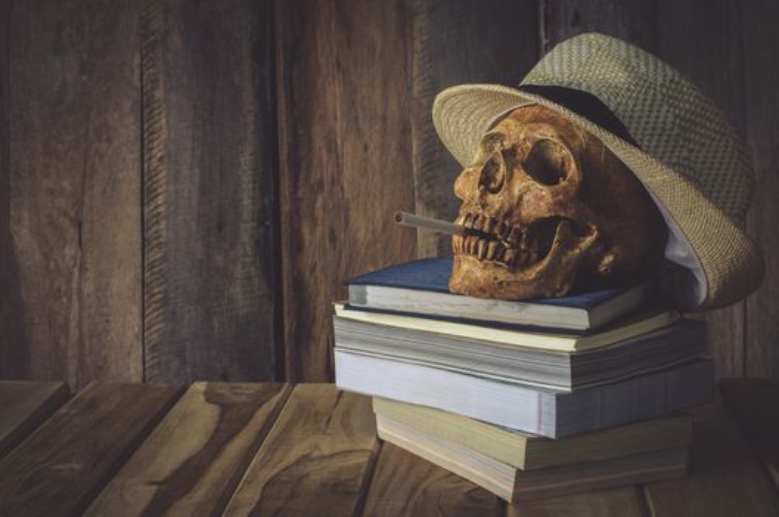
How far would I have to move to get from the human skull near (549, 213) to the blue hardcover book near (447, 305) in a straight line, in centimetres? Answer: It comes to 11.2 cm.
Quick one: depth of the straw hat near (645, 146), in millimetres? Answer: Its depth is about 1313 mm.
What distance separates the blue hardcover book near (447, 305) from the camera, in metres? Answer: Roughly 1.325 m from the viewpoint.
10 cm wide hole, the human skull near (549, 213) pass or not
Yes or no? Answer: No.
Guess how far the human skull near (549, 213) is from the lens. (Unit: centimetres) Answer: Around 130.5 cm.
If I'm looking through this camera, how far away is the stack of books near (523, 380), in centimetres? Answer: It's 126.3 cm away.
